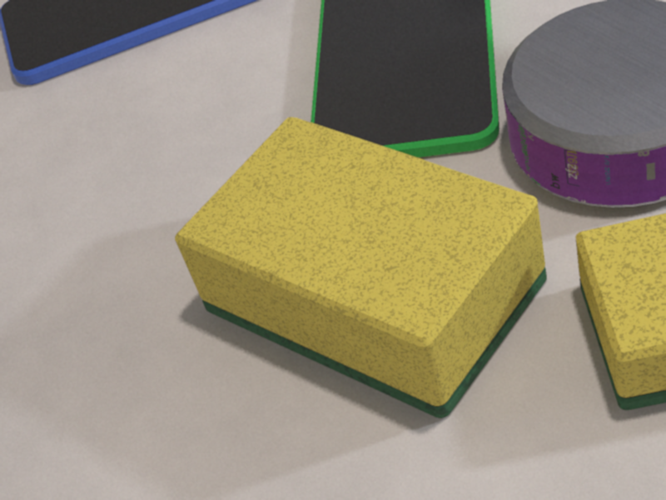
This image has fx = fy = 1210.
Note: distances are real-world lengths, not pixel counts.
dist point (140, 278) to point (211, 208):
2.3 inches
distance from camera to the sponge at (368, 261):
15.4 inches
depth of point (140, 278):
18.4 inches
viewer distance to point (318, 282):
15.3 inches
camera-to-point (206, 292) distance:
17.1 inches
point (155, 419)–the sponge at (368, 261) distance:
3.7 inches
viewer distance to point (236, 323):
17.2 inches
